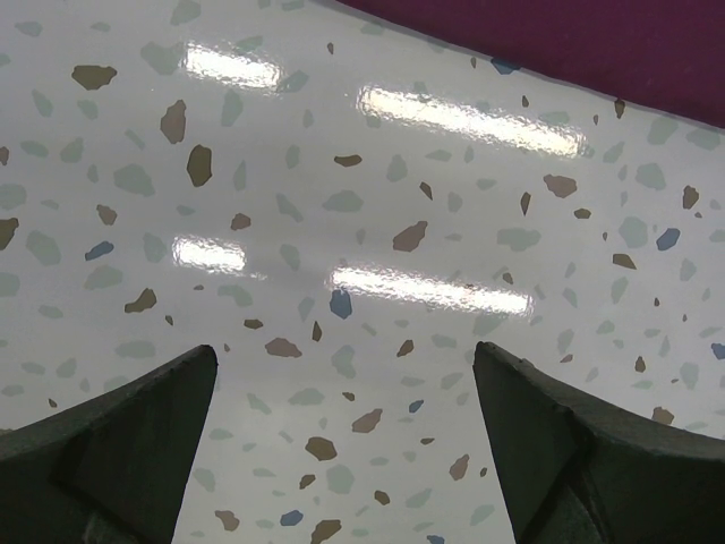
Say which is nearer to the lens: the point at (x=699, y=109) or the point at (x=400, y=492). The point at (x=699, y=109)
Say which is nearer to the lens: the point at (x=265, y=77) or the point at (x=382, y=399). The point at (x=265, y=77)
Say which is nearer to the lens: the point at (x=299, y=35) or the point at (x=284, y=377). The point at (x=299, y=35)
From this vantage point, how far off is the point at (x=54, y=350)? 24.0 cm
